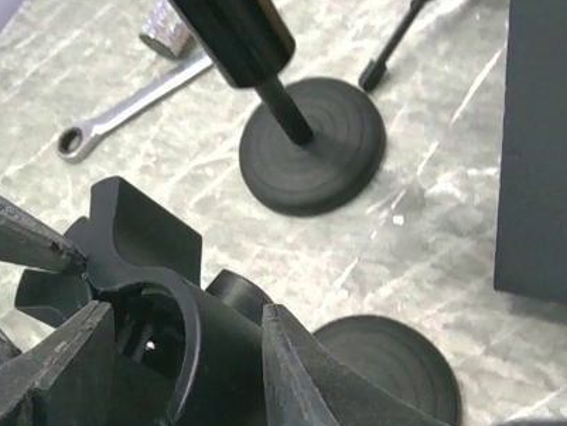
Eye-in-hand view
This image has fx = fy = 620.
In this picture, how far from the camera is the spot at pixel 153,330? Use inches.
6.4 in
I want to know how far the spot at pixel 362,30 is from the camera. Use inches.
19.5 in
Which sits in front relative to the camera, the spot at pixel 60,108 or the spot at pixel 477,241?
The spot at pixel 477,241
